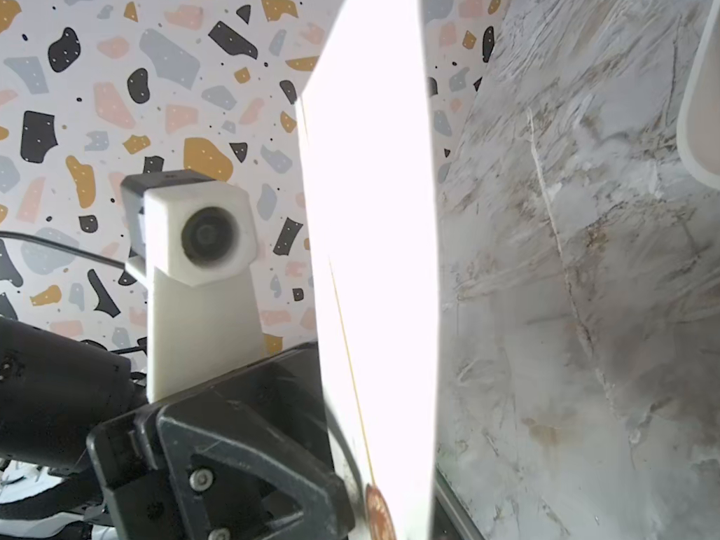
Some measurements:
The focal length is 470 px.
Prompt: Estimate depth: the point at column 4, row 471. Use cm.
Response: Approximately 36.8 centimetres.

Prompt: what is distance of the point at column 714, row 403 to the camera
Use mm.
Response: Approximately 230 millimetres.

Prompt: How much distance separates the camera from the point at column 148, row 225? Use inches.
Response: Approximately 6.8 inches.

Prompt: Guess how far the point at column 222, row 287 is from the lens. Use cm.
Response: Approximately 19.4 centimetres.

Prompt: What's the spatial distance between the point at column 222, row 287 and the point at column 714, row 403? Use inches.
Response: Approximately 10.0 inches.

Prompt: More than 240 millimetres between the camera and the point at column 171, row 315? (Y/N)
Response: N.

